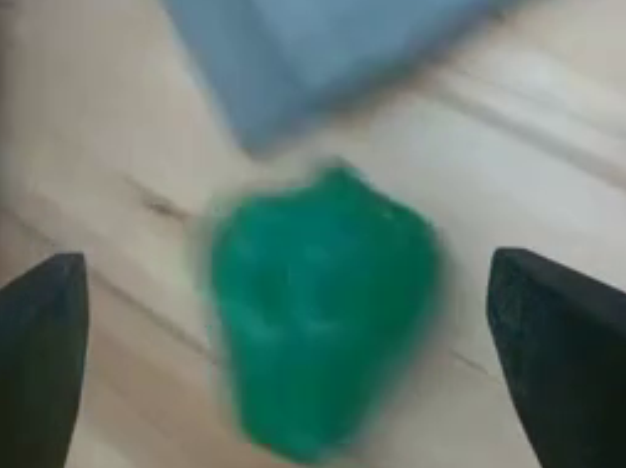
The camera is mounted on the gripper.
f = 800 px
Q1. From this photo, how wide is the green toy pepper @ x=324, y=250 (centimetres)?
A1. approximately 4 cm

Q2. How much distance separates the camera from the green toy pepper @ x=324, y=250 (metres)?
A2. approximately 0.15 m

